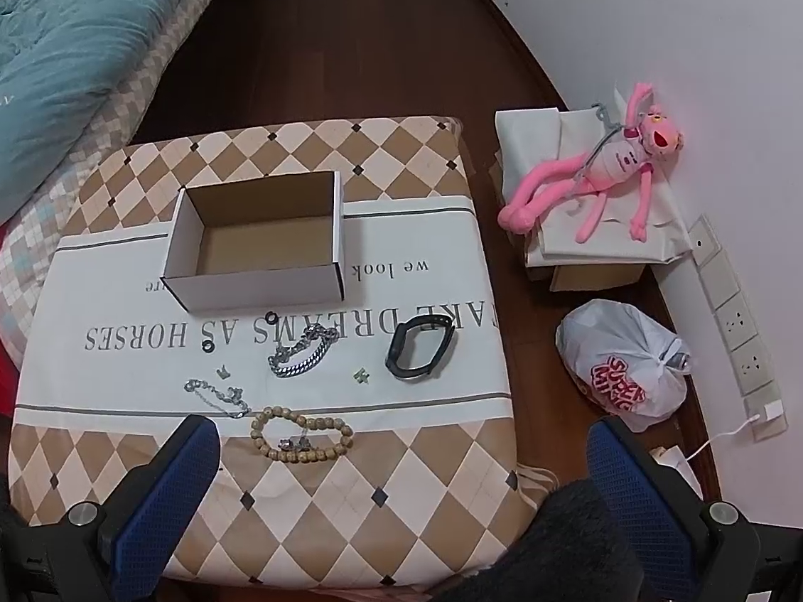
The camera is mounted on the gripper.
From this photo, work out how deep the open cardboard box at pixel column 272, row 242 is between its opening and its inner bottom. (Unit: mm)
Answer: ~69 millimeters.
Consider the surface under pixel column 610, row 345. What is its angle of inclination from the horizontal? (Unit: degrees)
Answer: ~37 degrees.
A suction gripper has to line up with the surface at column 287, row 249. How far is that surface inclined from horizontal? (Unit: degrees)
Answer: ~2 degrees.
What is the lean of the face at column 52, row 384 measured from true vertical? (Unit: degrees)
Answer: ~90 degrees.
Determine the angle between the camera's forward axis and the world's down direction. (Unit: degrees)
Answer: ~28 degrees.
